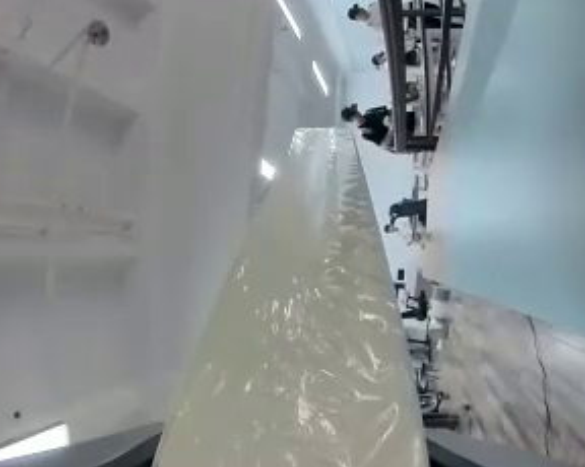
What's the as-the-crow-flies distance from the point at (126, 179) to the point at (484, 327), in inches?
142.6 inches
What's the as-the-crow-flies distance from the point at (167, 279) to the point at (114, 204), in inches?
34.7 inches
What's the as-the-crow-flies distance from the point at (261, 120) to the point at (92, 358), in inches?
95.5 inches
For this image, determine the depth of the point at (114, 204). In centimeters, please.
258.6 centimeters
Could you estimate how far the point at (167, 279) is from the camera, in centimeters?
245.5 centimeters
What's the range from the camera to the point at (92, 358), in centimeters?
218.2 centimeters
